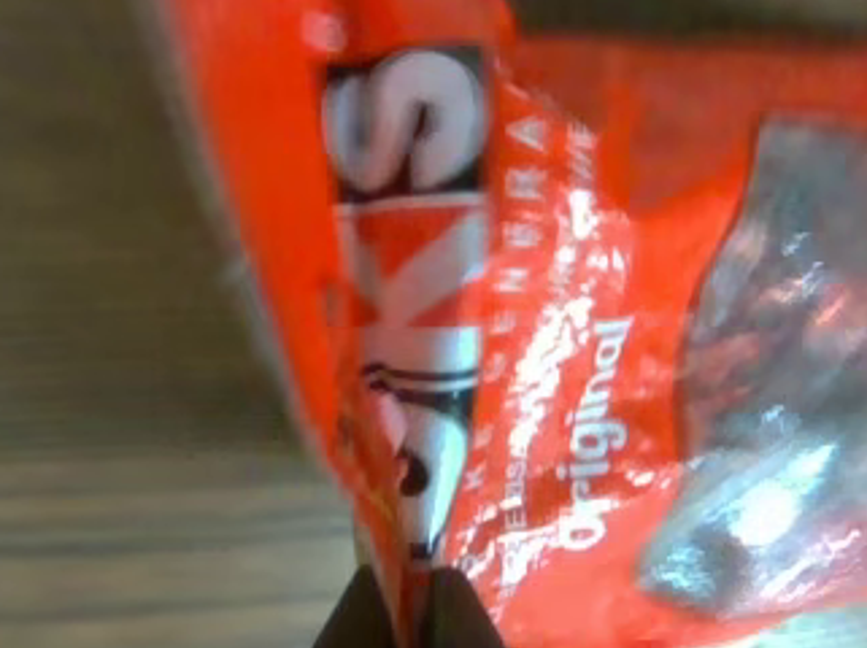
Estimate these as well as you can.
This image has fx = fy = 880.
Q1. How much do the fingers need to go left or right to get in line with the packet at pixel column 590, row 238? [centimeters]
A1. right: 3.0

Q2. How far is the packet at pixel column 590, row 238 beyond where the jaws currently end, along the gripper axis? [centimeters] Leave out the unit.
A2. 6.5

